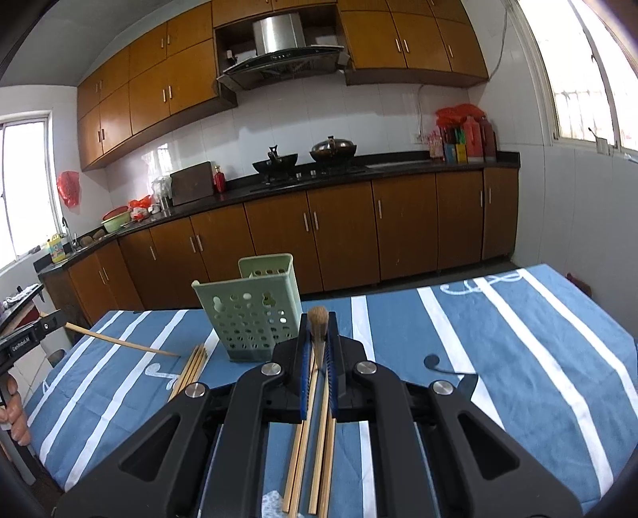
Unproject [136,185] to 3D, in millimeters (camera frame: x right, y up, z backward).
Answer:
(-1775, 714, -1837)

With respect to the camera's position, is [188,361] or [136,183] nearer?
[188,361]

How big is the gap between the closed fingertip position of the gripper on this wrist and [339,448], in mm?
174

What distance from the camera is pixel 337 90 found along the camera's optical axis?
5.237ft

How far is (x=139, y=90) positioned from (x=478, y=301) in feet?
7.67

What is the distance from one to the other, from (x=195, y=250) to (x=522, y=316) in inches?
65.47

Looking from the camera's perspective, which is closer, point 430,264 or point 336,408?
point 336,408

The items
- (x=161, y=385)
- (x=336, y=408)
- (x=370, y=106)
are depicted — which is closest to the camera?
(x=336, y=408)

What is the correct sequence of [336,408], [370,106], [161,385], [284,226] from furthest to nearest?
[370,106] > [284,226] > [161,385] > [336,408]

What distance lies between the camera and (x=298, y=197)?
4.497 ft

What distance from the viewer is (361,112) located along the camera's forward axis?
1662mm

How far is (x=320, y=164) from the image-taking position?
157.4cm

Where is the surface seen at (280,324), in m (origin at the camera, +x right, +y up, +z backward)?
(-0.050, -0.086, -0.311)

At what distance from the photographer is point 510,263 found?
1521mm

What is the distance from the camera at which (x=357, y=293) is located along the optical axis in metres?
1.61

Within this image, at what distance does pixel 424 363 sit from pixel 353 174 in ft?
4.13

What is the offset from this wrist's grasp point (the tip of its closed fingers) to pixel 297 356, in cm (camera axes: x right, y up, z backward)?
(-0.9, 0.0, 4.2)

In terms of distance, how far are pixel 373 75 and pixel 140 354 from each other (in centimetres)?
194.6

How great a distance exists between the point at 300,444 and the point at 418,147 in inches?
81.71

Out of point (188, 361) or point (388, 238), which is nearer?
point (188, 361)

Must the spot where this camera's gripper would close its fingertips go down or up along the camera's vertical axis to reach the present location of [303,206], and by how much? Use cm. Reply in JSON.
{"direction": "up", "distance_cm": 33.5}

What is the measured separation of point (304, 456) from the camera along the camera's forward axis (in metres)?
0.19

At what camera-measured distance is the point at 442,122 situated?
1568 mm

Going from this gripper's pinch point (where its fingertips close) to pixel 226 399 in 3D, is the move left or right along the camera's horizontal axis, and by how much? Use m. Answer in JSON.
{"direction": "left", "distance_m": 0.031}

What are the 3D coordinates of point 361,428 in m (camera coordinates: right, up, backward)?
(0.046, -0.183, -0.217)

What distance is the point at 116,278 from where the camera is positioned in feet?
4.56

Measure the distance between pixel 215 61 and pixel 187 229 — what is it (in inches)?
47.48
